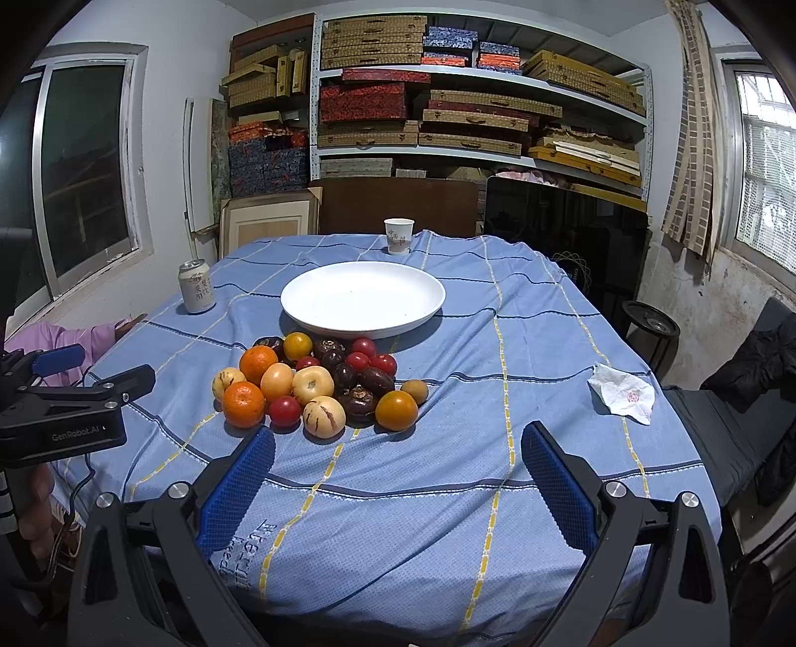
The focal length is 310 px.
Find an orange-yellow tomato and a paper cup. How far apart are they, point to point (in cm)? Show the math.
Orange-yellow tomato: pixel (396, 409), depth ≈ 27.0 cm
Paper cup: pixel (399, 228), depth ≈ 69.4 cm
Gap across the image ≈ 32.6 cm
Depth gap = 69.4 − 27.0 = 42.4 cm
Straight-line distance = √(gap across the image² + depth gap²) = √(32.6² + 42.4²) = 53.5 cm
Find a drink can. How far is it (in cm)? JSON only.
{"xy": [194, 272], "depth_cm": 43.9}
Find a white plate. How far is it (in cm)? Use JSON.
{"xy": [374, 299], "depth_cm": 50.3}
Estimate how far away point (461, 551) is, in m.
0.17
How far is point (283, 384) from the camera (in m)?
0.29
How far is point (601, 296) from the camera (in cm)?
146.1
